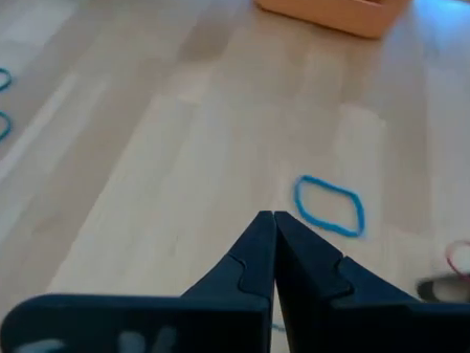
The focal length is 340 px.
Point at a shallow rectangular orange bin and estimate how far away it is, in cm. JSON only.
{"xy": [364, 18], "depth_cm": 39.3}
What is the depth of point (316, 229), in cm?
28.3
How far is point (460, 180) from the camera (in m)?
0.322
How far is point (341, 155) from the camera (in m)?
0.325
